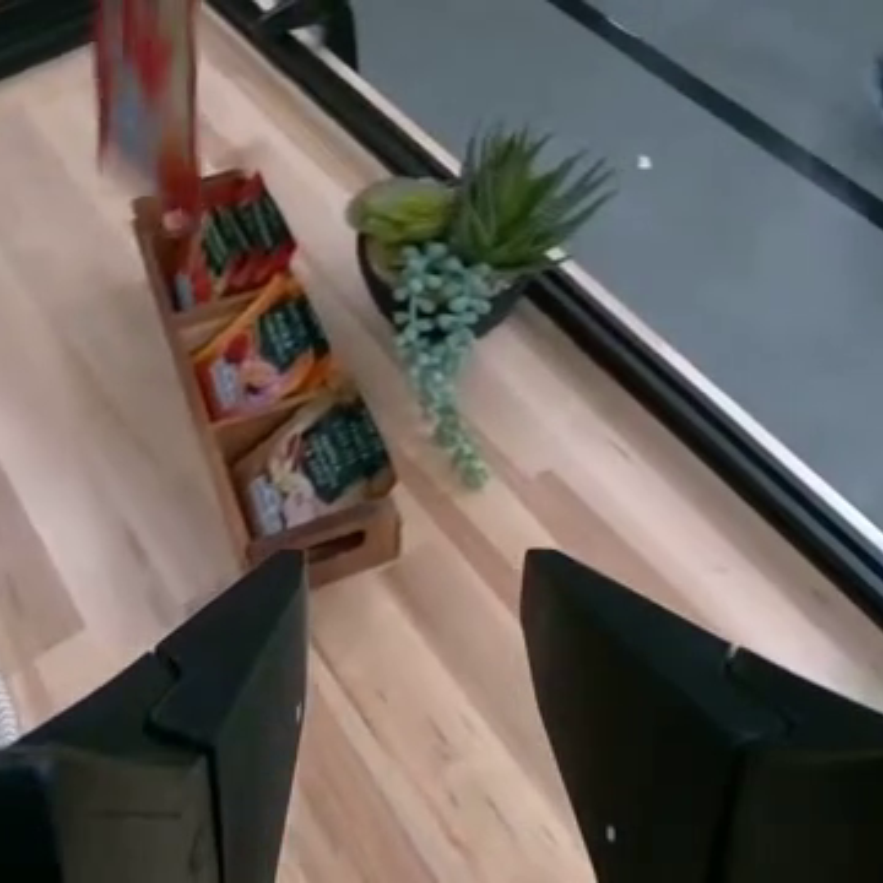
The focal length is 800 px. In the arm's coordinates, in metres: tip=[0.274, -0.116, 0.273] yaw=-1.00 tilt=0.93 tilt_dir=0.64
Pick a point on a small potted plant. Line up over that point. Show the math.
Small potted plant: pixel (462, 234)
Going straight down, the gripper lands at: (433, 830)
Gap right in the image ≈ 0.027 m
Gap up in the image ≈ 0.261 m
Image right, in the arm's axes = (cos(yaw), sin(yaw)) = (cos(-1.00), sin(-1.00)) = (0.540, -0.841)
Image up, in the arm's axes = (-sin(yaw), cos(yaw)) = (0.841, 0.540)
Move = gap right × image right + gap up × image up = 0.027 × (0.540, -0.841) + 0.261 × (0.841, 0.540) = (0.234, 0.118) m
Target = tip + move = (0.274, -0.116) + (0.234, 0.118) = (0.508, 0.002) m
Distance to move = √(0.234² + 0.118²) = 0.262 m
Lined up before moving (within 0.02 m)? 0.262 ≥ 0.02, so no
